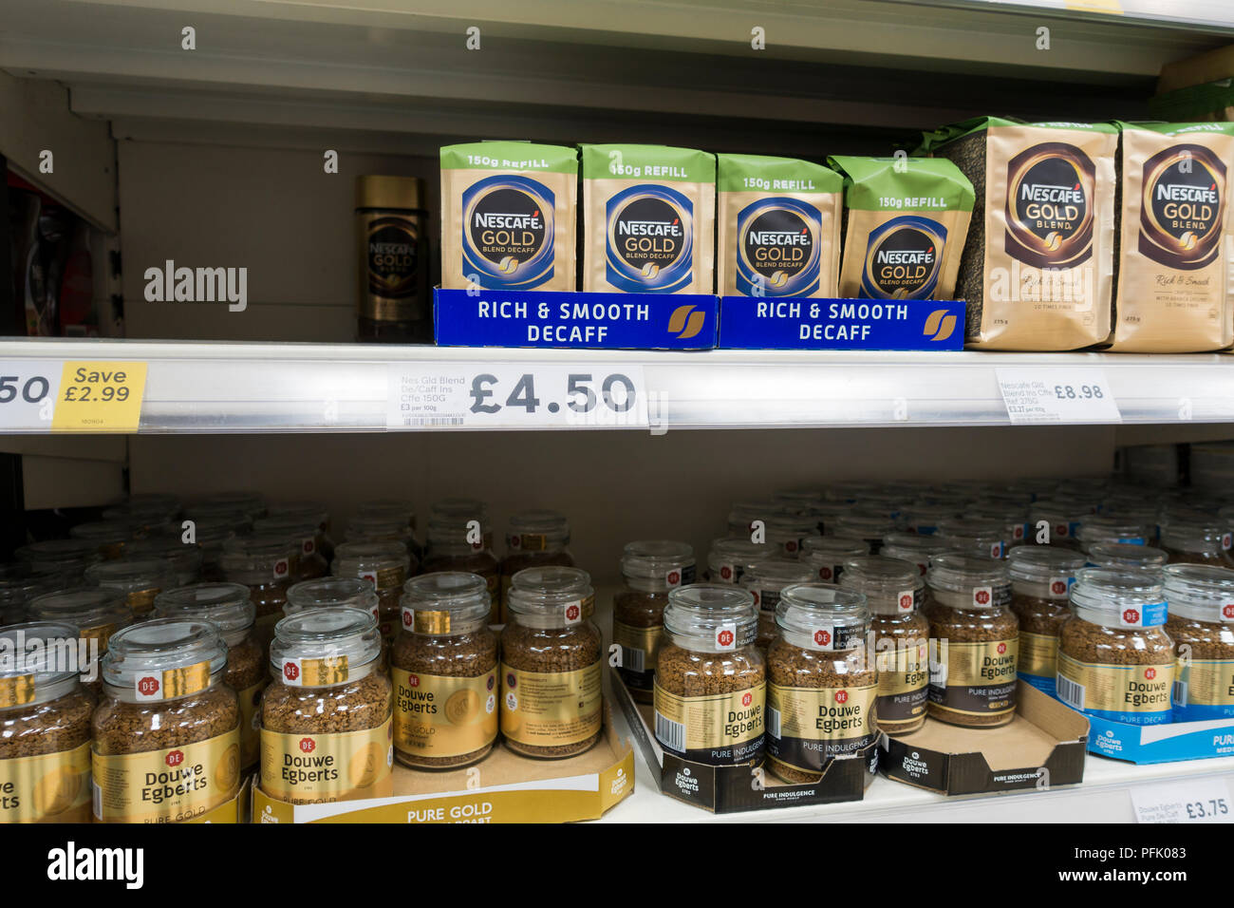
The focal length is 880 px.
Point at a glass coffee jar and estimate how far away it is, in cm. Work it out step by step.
Location: (164, 724)
Opposite edges: (157, 821), (172, 617)
Span in pixels = sqrt((172 - 157)^2 + (821 - 617)^2) = 205 px
Real span ≈ 13.4 cm
Depth = focal length * real span / span in pixels = 880 * 13.4 / 205 = 57.5 cm
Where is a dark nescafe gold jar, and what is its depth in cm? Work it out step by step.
Location: (393, 259)
Opposite edges: (387, 177), (398, 342)
Span in pixels = sqrt((398 - 387)^2 + (342 - 177)^2) = 165 px
Real span ≈ 16.7 cm
Depth = focal length * real span / span in pixels = 880 * 16.7 / 165 = 89.1 cm
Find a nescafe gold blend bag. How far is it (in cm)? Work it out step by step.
Location: (1036, 231)
Opposite edges: (1025, 125), (1045, 349)
Span in pixels = sqrt((1045 - 1025)^2 + (349 - 125)^2) = 225 px
Real span ≈ 18.6 cm
Depth = focal length * real span / span in pixels = 880 * 18.6 / 225 = 72.7 cm
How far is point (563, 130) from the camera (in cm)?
97.2
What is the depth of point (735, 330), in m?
0.687
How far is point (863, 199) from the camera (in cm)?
72.4
